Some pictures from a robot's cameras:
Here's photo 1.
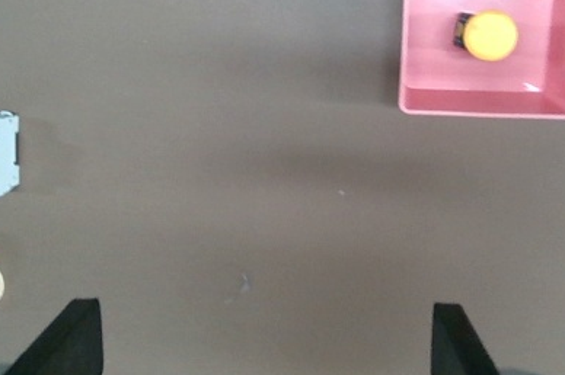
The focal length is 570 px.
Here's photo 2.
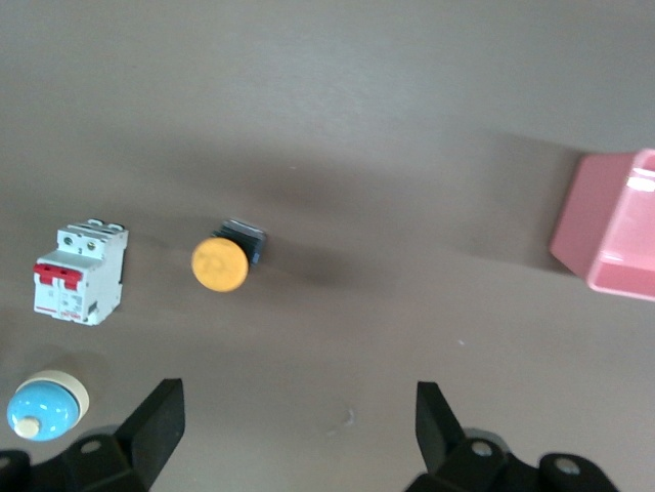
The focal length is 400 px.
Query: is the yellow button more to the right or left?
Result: left
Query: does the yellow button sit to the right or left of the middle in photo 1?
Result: right
